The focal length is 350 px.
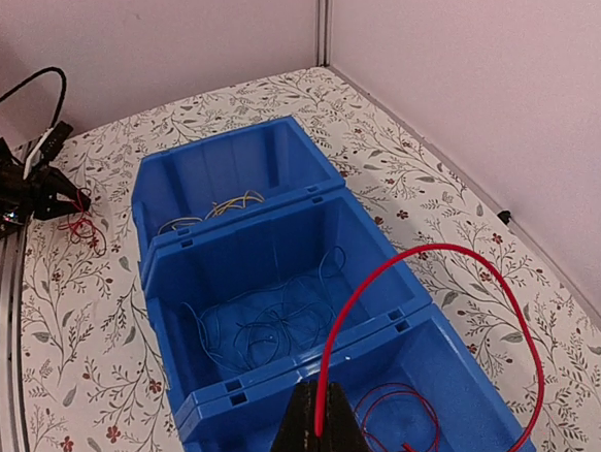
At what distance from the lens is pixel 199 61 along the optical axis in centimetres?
74.2

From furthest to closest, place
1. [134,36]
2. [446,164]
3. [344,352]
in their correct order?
1. [134,36]
2. [446,164]
3. [344,352]

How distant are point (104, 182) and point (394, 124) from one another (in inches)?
21.43

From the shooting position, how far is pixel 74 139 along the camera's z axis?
64.4 cm

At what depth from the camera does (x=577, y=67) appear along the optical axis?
0.300 m

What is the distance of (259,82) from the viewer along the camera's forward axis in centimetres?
76.7

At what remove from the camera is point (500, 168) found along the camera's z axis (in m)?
0.484

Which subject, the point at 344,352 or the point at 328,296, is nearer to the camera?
the point at 344,352

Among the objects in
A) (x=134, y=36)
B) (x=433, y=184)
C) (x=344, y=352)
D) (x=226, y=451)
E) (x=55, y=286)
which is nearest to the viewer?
(x=344, y=352)

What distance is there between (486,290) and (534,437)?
194 millimetres

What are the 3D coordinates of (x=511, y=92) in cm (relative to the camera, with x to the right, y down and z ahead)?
(29.9, -18.8, 41.1)

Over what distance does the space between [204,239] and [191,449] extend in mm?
188

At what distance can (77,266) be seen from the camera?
430 millimetres

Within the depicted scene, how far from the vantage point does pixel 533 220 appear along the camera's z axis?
0.453 meters

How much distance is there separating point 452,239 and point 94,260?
0.500m

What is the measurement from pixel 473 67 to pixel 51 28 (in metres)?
0.807

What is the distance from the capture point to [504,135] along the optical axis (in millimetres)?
454

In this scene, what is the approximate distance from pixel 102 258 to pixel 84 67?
1.554ft

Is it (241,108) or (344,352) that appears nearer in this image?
(344,352)

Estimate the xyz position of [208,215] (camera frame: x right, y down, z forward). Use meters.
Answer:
(-0.129, -0.015, 0.485)

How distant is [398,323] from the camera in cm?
26.1

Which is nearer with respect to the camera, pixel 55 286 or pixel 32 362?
pixel 32 362

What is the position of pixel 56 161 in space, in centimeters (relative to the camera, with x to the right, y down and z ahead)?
(-50.5, -12.8, 59.8)
